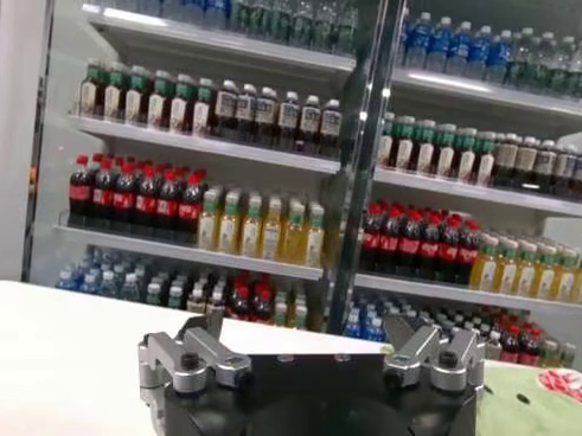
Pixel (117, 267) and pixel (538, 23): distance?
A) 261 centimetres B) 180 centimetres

B

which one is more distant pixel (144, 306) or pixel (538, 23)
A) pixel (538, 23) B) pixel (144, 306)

A

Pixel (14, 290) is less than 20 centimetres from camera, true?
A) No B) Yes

A

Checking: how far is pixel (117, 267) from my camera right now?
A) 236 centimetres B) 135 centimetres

B

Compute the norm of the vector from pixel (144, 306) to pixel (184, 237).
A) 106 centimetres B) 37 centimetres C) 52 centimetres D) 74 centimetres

D

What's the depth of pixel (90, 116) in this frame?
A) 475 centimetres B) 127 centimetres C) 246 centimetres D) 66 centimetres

B

